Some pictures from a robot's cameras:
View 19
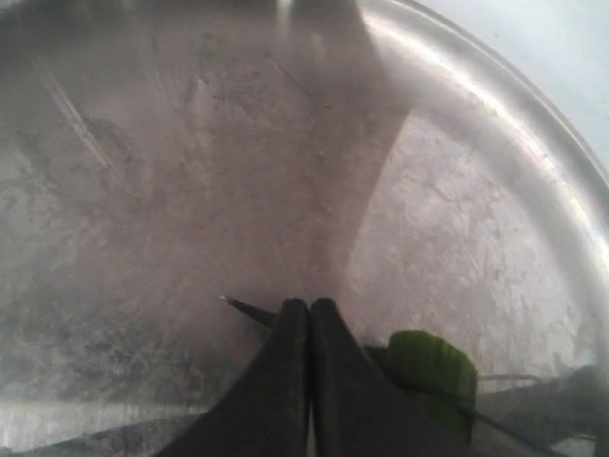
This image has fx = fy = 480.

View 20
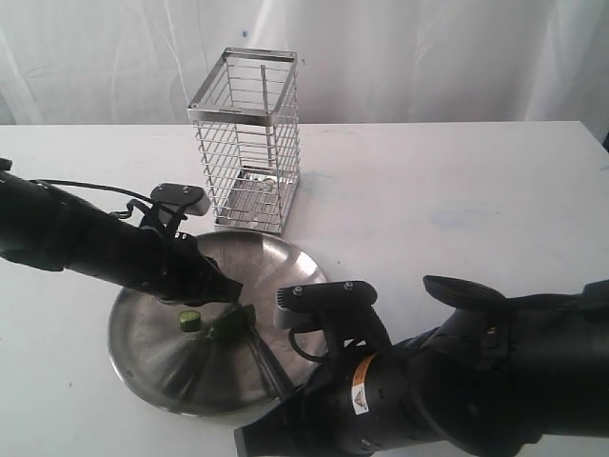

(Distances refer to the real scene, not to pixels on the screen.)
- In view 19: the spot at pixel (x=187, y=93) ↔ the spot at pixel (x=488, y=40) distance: 12.6 cm
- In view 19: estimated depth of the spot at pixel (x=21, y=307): 11.6 cm
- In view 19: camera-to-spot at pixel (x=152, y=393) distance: 12.0 cm
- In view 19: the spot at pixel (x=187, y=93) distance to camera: 14.1 cm
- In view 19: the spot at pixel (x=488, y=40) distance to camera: 19.3 cm
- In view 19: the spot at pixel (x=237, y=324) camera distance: 13.0 cm
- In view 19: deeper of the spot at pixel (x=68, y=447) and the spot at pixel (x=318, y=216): The spot at pixel (x=318, y=216)
